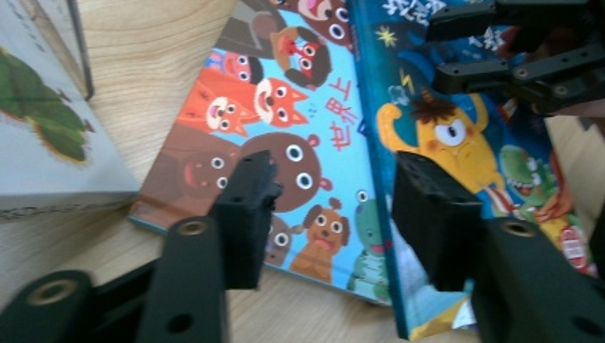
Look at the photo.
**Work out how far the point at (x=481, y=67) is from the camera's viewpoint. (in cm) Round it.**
19 cm

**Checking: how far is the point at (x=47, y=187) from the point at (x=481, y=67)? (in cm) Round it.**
22 cm

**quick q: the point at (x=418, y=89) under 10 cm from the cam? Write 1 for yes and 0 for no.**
0

